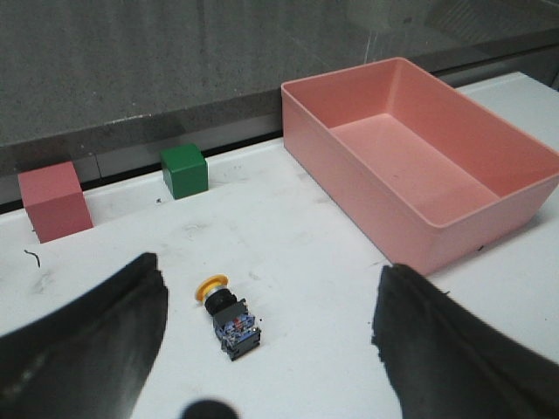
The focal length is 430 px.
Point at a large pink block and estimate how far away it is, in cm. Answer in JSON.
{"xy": [55, 205], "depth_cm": 47.9}
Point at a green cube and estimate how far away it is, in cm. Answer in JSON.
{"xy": [183, 163], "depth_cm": 55.0}
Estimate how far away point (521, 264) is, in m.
0.524
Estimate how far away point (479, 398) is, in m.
0.071
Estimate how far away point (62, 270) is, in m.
0.475
